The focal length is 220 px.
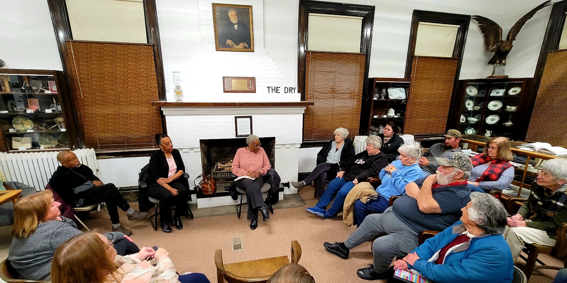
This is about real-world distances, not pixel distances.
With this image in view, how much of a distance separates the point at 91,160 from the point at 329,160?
11.3 ft

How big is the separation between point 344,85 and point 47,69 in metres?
4.18

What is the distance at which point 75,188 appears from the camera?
242cm

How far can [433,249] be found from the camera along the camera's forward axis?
1.50m

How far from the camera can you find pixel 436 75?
4.00 meters

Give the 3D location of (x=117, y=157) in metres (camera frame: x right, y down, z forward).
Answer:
(-2.47, 0.24, 3.19)

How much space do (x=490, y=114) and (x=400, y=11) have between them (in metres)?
2.64

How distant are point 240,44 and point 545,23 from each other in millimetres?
4908

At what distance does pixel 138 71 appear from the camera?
302 cm

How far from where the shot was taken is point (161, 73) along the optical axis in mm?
3119

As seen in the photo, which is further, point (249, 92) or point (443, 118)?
point (443, 118)

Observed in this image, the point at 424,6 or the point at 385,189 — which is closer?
the point at 385,189

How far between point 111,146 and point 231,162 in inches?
68.5

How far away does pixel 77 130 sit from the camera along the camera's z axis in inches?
120

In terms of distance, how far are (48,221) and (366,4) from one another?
4535mm

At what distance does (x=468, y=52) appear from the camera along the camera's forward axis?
4.08 metres

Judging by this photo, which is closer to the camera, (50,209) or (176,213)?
(50,209)

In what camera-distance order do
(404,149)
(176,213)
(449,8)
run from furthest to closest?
(449,8), (176,213), (404,149)

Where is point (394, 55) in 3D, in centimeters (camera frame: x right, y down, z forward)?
(197, -153, 383)

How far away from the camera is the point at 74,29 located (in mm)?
2834

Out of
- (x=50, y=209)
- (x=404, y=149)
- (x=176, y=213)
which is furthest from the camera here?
(x=176, y=213)

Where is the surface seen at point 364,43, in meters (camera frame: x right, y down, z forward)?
(1.37, -1.67, 3.67)

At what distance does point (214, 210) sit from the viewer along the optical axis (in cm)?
306
